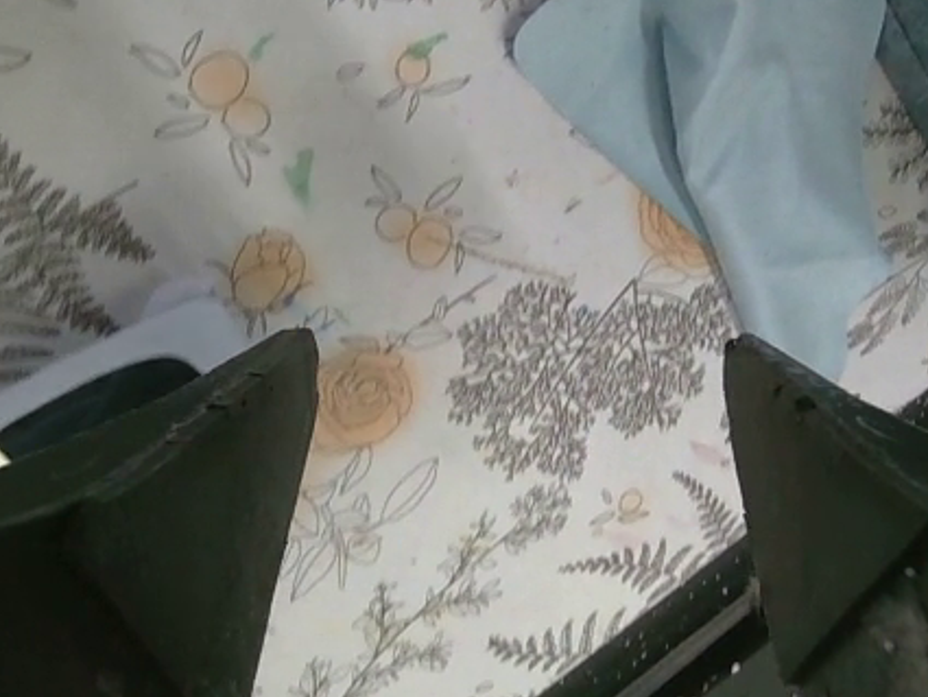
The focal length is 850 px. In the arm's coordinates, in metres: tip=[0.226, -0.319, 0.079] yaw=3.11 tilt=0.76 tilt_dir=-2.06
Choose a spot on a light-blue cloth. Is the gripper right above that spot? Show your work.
Light-blue cloth: pixel (710, 68)
Where the gripper would land: (413, 270)
Error right in the picture ~ 0.067 m
Error up in the picture ~ 0.049 m
Picture right, in the arm's axes = (cos(yaw), sin(yaw)) = (cos(3.11), sin(3.11)) = (-1.000, 0.032)
Picture up, in the arm's axes = (-sin(yaw), cos(yaw)) = (-0.032, -1.000)
Move = error right * picture right + error up * picture up = 0.067 * (-1.000, 0.032) + 0.049 * (-0.032, -1.000) = (-0.069, -0.047) m
New position = tip + move = (0.226, -0.319) + (-0.069, -0.047) = (0.157, -0.366) m
Distance to move = sqrt((-0.069)**2 + (-0.047)**2) = 0.083 m
Lined up (within 0.02 m)? 0.083 >= 0.02, so no
